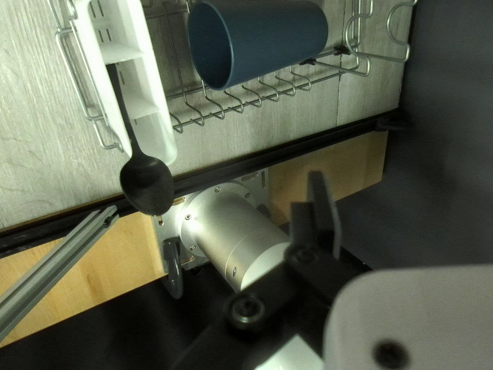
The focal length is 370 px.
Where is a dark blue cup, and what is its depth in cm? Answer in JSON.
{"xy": [254, 36], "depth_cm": 37.2}
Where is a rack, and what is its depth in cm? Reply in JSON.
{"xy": [199, 104], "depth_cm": 46.6}
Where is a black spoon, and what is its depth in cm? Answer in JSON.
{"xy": [146, 177], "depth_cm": 30.3}
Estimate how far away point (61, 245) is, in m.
0.381
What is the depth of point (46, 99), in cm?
37.2
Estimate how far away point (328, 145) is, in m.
0.615
